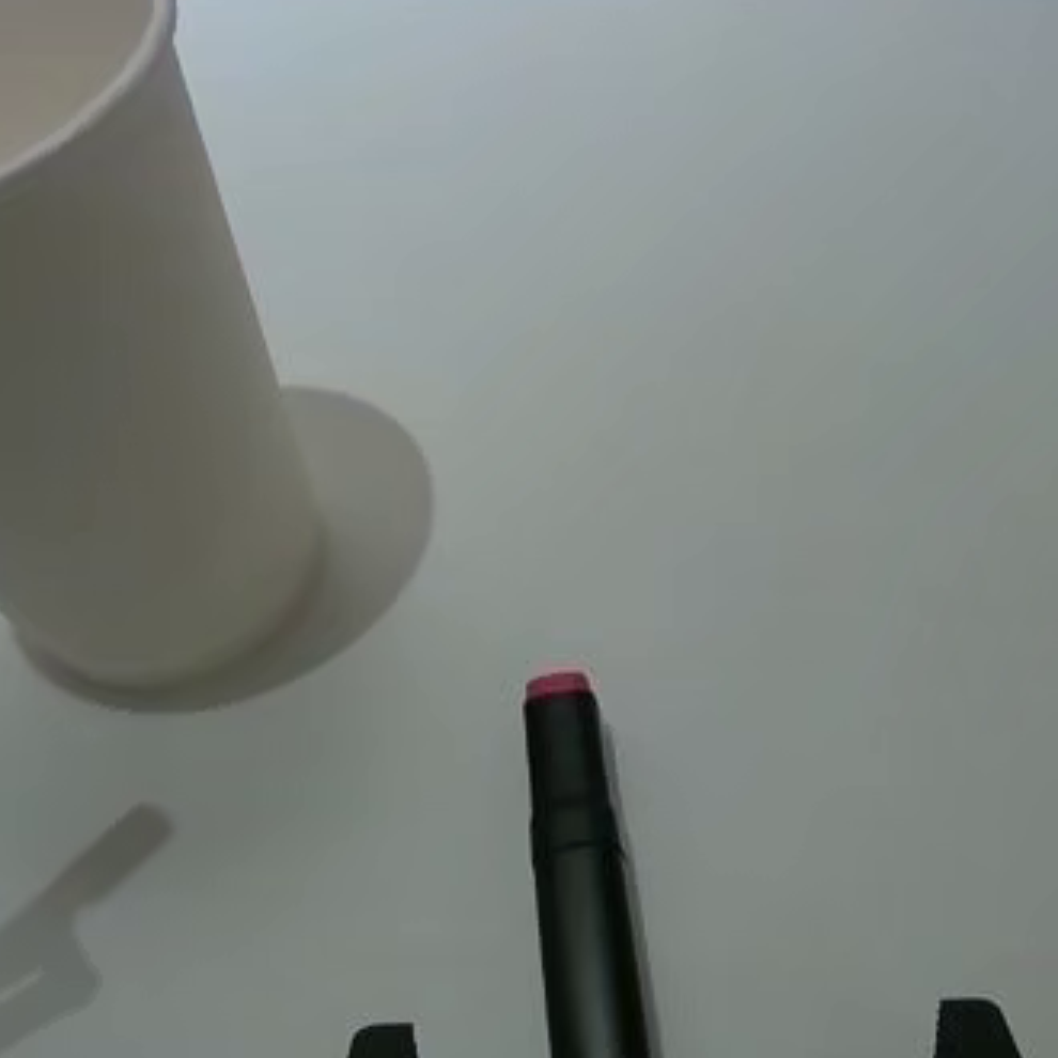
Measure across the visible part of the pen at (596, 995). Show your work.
True size ≈ 1.6 cm
Opposite edges: (547, 1000), (649, 991)
Apparent size = √((649 - 547)² + (1000 - 991)²) = 102 px
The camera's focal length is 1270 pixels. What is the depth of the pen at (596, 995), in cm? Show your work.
Depth = focal length × true size / apparent size = 1270 × 1.6 / 102 = 19.9 cm
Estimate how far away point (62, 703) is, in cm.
26.1
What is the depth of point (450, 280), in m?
0.33
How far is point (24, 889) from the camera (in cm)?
23.9
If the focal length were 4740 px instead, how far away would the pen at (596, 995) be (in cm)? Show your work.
Depth = focal length × true size / apparent size = 4740 × 1.6 / 102 = 74.4 cm
